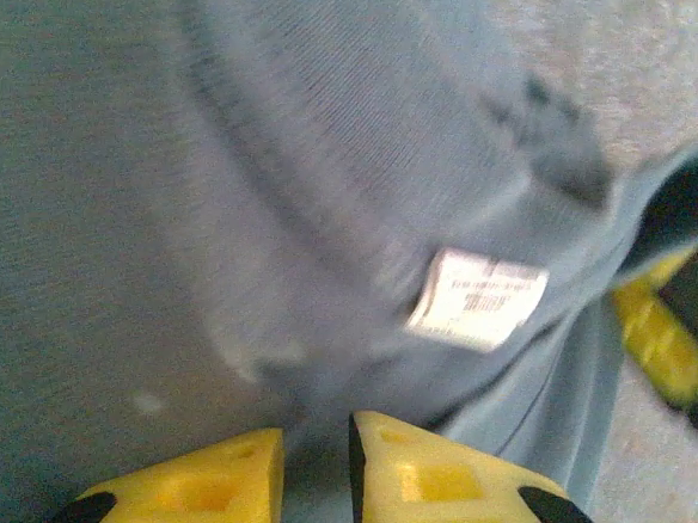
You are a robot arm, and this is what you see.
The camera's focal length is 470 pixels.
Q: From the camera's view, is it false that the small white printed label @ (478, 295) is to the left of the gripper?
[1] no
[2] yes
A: [2] yes
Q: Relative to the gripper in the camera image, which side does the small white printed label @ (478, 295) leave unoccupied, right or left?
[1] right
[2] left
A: [2] left
